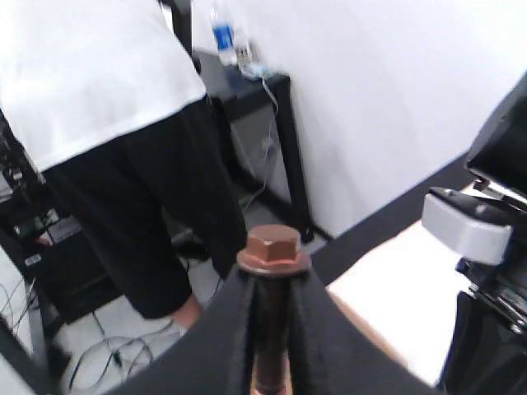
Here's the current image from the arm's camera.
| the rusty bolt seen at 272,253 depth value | 4 in. |
